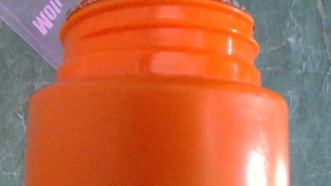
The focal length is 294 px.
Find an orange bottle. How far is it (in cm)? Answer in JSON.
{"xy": [156, 159], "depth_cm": 4.9}
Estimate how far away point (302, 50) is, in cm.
15.7
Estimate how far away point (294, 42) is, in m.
0.16
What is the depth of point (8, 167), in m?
0.13
